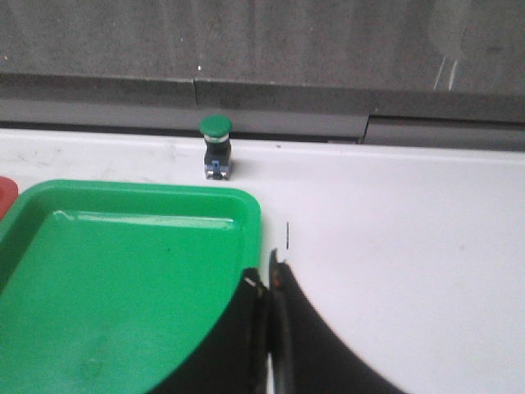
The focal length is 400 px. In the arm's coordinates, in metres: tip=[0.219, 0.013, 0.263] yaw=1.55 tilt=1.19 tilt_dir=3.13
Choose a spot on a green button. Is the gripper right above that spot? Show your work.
Green button: at (216, 126)
Where the gripper would land: below the image
Offset right in the image ≈ -0.058 m
Offset up in the image ≈ 0.323 m
Image right, in the arm's axes = (cos(yaw), sin(yaw)) = (cos(1.55), sin(1.55)) = (0.021, 1.000)
Image up, in the arm's axes = (-sin(yaw), cos(yaw)) = (-1.000, 0.021)
Move = offset right × image right + offset up × image up = -0.058 × (0.021, 1.000) + 0.323 × (-1.000, 0.021) = (-0.324, -0.051) m
Target = tip + move = (0.219, 0.013) + (-0.324, -0.051) = (-0.105, -0.038) m
Distance to move = √((-0.324)² + (-0.051)²) = 0.328 m
Lined up (within 0.02 m)? 0.328 ≥ 0.02, so no
